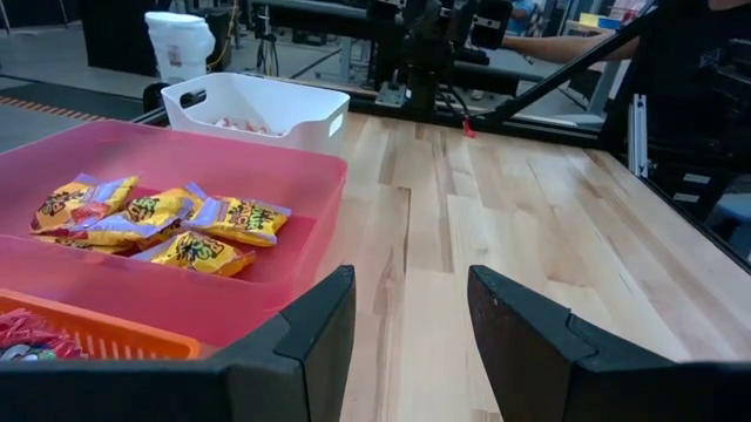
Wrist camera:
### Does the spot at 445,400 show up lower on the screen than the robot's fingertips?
Yes

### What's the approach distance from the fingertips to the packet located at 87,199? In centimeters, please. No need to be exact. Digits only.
19

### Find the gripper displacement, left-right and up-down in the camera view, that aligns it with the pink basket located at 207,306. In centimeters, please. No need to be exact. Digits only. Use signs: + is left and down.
11, 7

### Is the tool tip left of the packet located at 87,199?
No

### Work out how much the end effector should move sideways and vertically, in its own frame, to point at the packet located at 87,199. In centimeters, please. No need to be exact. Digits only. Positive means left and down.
25, 4

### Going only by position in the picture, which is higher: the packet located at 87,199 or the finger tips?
The packet located at 87,199

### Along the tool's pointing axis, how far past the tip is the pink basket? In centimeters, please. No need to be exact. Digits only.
9

